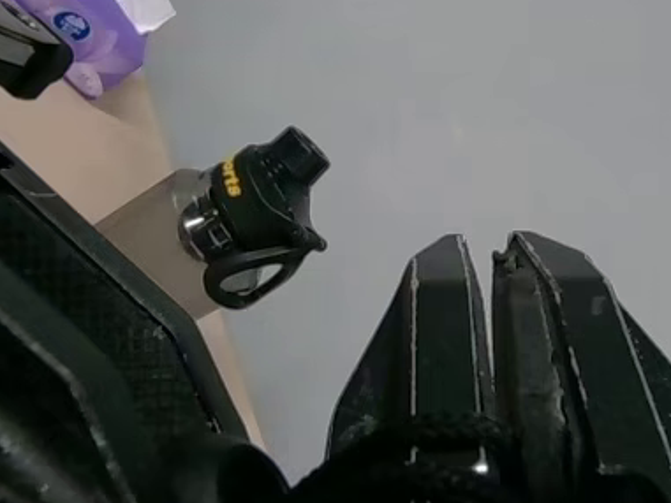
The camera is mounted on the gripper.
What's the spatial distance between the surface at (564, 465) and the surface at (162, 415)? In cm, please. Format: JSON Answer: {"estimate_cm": 4.2}
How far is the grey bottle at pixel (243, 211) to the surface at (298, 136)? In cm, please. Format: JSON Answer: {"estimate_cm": 5.8}
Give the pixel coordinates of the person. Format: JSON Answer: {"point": null}
